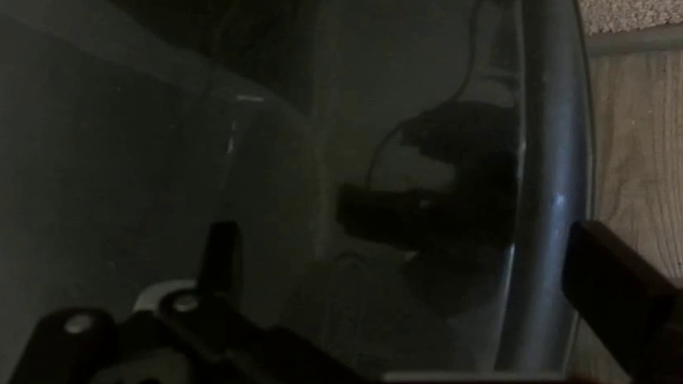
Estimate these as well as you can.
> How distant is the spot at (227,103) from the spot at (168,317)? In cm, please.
Close to 13.0 cm.
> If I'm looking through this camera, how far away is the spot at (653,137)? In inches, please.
The spot at (653,137) sits about 28.6 in away.
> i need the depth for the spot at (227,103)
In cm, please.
Maybe 22.4 cm.
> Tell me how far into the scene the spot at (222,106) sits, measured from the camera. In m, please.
Maybe 0.226 m.
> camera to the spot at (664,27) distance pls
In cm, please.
70.3 cm.
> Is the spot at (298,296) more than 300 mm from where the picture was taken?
no
